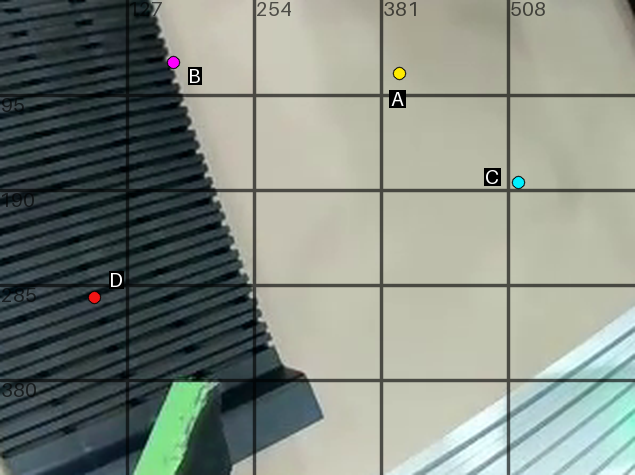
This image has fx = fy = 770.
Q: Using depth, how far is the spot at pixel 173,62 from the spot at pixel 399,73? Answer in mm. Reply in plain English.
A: About 191 mm, straight-line.
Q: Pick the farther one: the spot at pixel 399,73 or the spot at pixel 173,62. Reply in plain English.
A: The spot at pixel 399,73 is the farther one.
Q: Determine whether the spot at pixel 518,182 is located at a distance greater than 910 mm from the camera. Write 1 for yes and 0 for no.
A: 0
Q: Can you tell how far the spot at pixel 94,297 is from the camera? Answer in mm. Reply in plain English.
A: Its depth is about 421 mm.
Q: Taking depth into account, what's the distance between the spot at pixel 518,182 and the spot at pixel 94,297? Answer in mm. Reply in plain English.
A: roughly 382 mm
